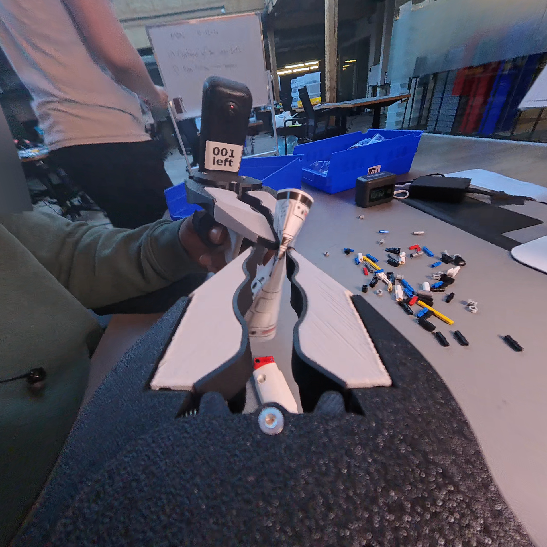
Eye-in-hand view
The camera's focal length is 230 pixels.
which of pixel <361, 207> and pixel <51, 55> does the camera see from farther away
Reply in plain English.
Between pixel <361, 207> and pixel <51, 55>, the one lying at greater depth is pixel <51, 55>.

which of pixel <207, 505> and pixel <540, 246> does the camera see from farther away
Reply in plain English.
Between pixel <207, 505> and pixel <540, 246>, the one lying at greater depth is pixel <540, 246>.

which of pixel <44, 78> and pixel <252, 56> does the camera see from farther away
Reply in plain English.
Between pixel <44, 78> and pixel <252, 56>, the one lying at greater depth is pixel <252, 56>.

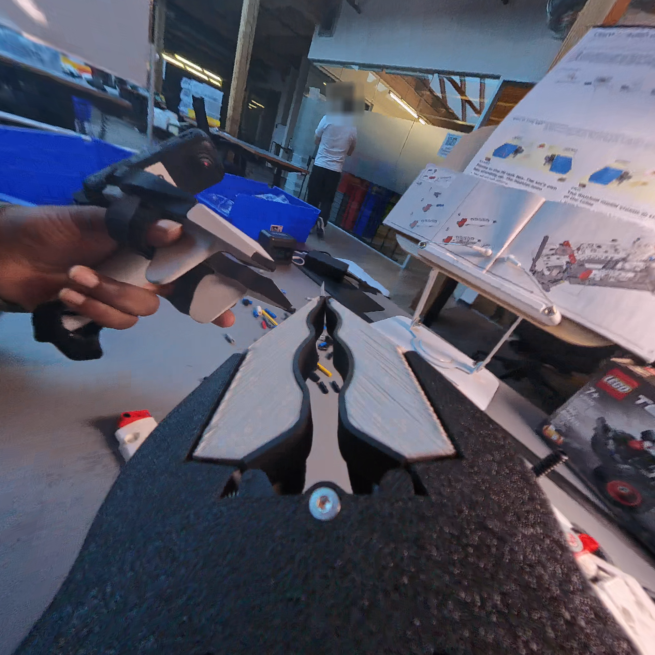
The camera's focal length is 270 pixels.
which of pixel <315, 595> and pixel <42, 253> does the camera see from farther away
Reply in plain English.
Between pixel <315, 595> and pixel <42, 253>, the one lying at greater depth is pixel <42, 253>.

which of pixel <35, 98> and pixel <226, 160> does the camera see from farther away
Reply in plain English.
Between pixel <35, 98> and pixel <226, 160>, the one lying at greater depth is pixel <226, 160>.

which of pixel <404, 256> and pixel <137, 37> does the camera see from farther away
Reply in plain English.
Between pixel <404, 256> and pixel <137, 37>, the one lying at greater depth is pixel <404, 256>.

